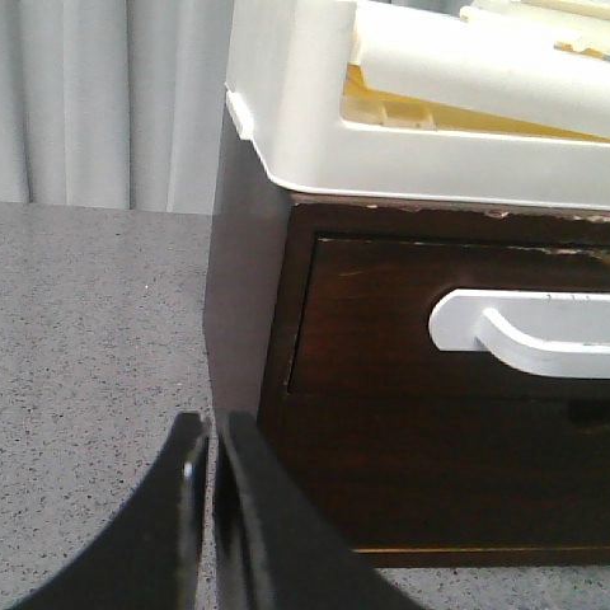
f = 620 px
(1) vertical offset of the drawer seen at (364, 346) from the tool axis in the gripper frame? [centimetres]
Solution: Down by 5.5 cm
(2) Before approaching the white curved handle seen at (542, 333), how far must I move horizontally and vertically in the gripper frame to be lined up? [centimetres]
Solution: Right by 14.5 cm, down by 4.8 cm
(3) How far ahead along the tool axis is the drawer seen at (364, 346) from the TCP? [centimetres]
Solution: Approximately 15.6 cm
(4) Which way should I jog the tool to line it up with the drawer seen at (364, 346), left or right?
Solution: Right
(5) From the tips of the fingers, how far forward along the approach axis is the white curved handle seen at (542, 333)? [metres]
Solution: Approximately 0.153 m
